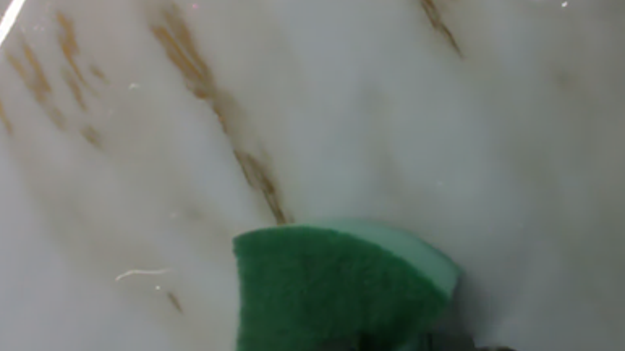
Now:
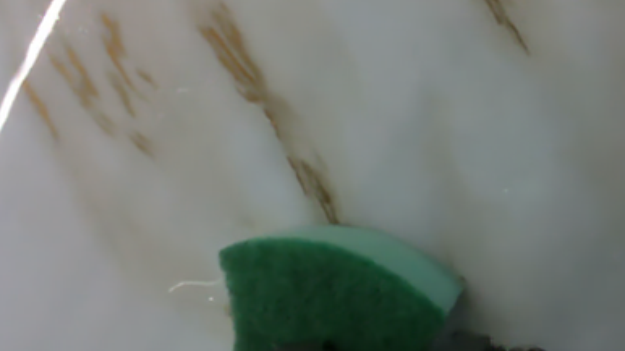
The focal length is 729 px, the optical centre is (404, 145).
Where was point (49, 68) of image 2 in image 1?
[5, 64]
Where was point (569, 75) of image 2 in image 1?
[498, 77]
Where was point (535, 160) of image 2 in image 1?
[467, 156]
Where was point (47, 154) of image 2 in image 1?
[1, 147]
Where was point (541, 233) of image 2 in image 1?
[472, 224]
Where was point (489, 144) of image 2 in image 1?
[425, 141]
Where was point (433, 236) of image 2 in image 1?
[371, 227]
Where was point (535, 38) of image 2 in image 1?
[467, 42]
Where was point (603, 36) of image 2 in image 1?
[530, 41]
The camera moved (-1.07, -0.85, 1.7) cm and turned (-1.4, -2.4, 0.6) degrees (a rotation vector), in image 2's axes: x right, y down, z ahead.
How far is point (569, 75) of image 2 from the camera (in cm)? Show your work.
Match in image 1: (498, 77)
Lens distortion: small
Corrected for the turn = (498, 77) rotated by (1.4, 2.4, -0.6) degrees = (529, 57)
Disparity in x = 529 - 569 = -40 px
Pixels from centre = 529 - 404 = 125 px
Depth = (focal length * move right - pixels from centre * move ahead) / disparity = (729 * (-1.07) - 125 * 1.7) / (-40) = (-780.03 - 212.5) / (-40) = -992.53 / (-40) = 24.8 cm
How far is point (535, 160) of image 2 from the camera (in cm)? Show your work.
Match in image 1: (467, 156)
Lens distortion: small
Corrected for the turn = (467, 156) rotated by (1.4, 2.4, -0.6) degrees = (498, 137)
Disparity in x = 498 - 535 = -37 px
Pixels from centre = 498 - 404 = 94 px
Depth = (focal length * move right - pixels from centre * move ahead) / disparity = (729 * (-1.07) - 94 * 1.7) / (-37) = (-780.03 - 159.8) / (-37) = -939.83 / (-37) = 25.4 cm
